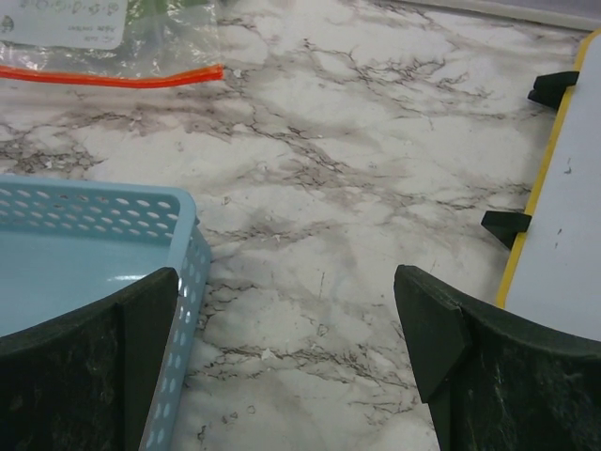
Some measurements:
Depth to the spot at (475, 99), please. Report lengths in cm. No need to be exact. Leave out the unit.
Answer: 35
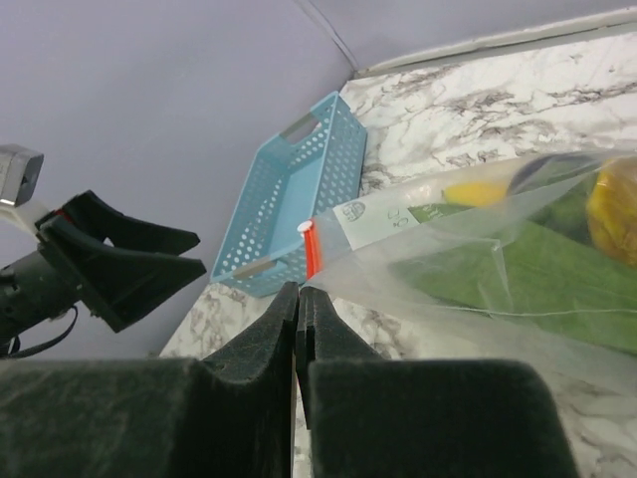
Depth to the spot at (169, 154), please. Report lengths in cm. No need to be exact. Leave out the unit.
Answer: 73
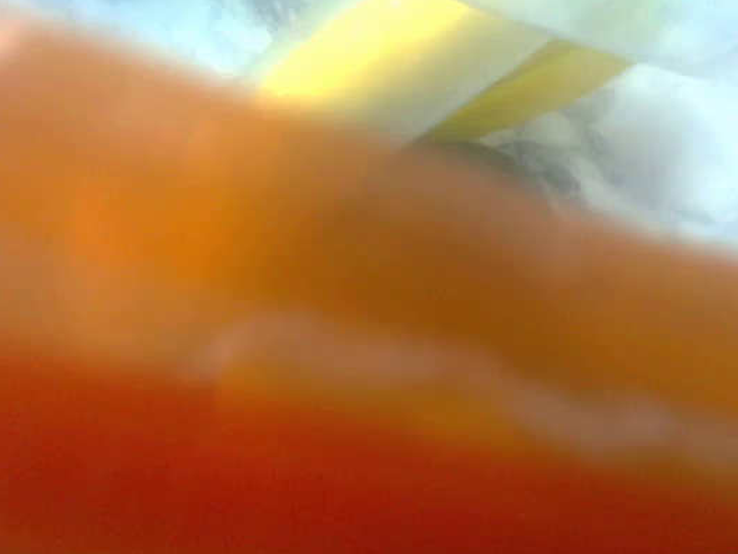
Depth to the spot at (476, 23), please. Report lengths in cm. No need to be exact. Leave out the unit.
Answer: 21
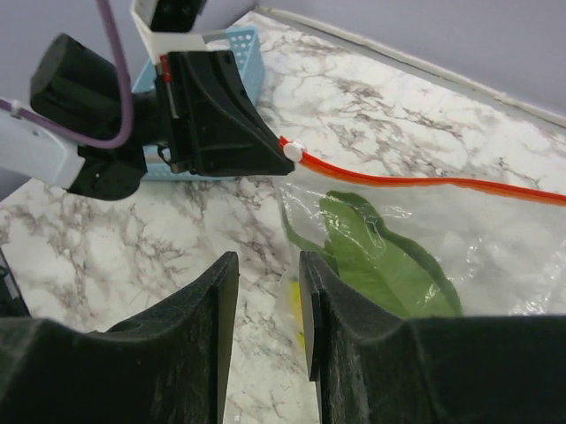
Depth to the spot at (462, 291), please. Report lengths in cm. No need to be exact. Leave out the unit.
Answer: 40
